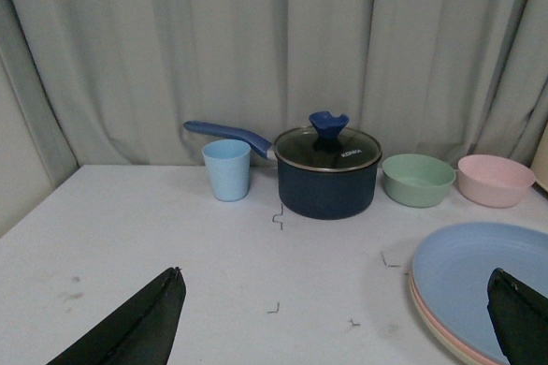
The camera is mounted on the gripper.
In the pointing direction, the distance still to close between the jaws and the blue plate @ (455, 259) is 297 mm.
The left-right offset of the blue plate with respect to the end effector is 201 mm right.
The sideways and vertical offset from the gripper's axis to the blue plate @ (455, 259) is 201 mm right and 247 mm down.
